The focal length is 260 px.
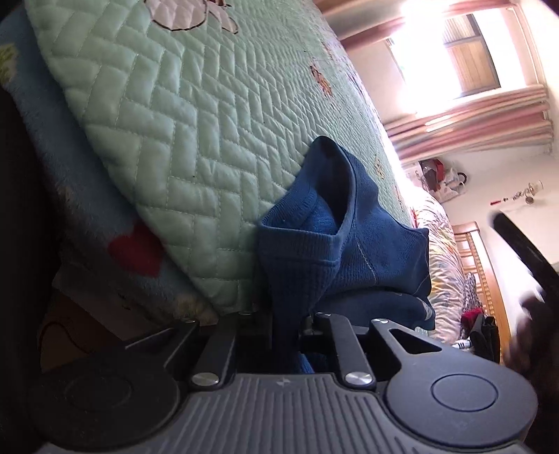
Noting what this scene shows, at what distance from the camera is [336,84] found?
521 millimetres

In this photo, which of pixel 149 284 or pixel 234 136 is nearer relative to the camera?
pixel 149 284

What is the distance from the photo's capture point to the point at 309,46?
0.423 meters

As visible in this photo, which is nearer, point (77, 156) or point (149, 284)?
point (77, 156)

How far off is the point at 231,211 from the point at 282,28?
365mm

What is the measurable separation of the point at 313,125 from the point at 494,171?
9.477ft

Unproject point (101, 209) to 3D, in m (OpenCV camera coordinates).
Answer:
(-0.068, -0.012, 0.081)

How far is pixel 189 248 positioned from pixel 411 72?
3045mm

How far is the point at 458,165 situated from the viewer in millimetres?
2193

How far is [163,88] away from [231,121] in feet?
0.167

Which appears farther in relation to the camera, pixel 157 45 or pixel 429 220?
pixel 429 220

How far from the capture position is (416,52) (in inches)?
76.88

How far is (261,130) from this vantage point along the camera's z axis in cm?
17.3

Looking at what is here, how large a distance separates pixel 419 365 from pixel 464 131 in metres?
2.754

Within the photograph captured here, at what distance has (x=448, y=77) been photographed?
204.3 centimetres

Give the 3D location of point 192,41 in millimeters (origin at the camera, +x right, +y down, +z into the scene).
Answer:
(-58, -129, 125)

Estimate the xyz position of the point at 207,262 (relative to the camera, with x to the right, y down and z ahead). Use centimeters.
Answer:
(-3.3, 0.9, 11.1)

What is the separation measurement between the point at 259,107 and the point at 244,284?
13.2 cm

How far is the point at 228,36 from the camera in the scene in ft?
0.540

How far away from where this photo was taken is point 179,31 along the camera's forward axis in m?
0.115

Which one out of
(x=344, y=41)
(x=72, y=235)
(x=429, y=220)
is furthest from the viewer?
(x=344, y=41)

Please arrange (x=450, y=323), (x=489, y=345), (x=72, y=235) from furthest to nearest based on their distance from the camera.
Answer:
(x=450, y=323) → (x=489, y=345) → (x=72, y=235)

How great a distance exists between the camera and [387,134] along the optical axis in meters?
2.235
